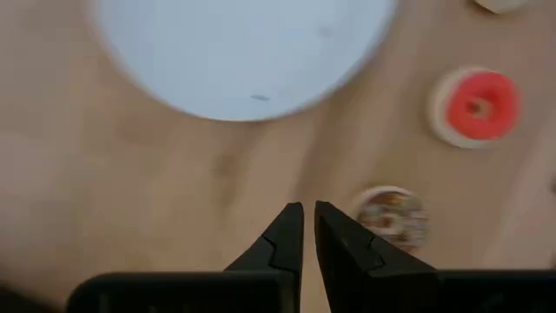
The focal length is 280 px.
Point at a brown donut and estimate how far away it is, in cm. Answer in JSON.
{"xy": [392, 216], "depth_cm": 18.1}
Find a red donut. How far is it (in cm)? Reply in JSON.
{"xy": [477, 103], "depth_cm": 16.3}
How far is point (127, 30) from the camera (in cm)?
17.3
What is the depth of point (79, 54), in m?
0.19
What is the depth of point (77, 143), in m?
0.20
